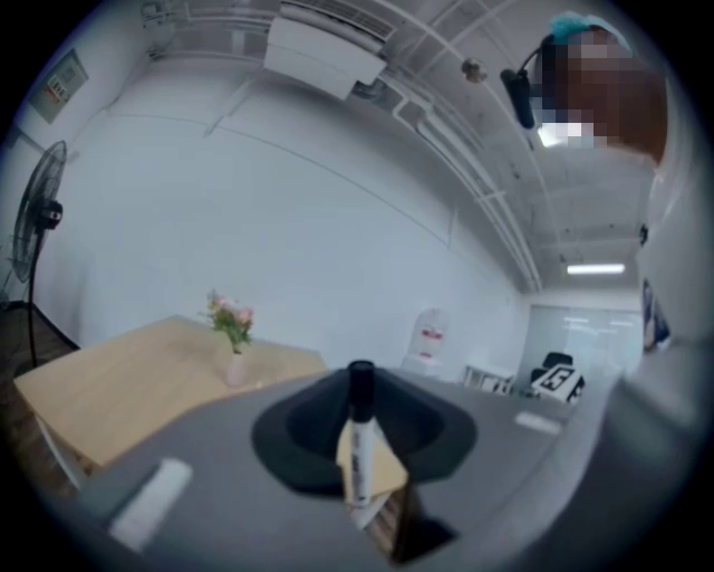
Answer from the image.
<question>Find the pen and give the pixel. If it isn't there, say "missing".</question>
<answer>(358,441)</answer>
